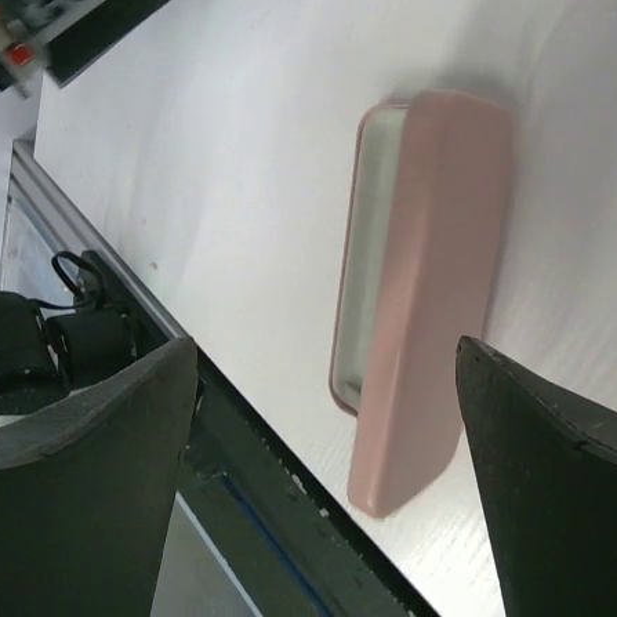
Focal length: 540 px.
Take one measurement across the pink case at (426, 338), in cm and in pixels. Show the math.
Actual span: about 15.7 cm
Edges: (400, 505), (465, 93)
Apparent span = sqrt((465 - 400)^2 + (505 - 93)^2) = 417 px
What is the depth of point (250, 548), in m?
0.39
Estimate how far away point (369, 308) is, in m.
0.30
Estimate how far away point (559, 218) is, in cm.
22.3
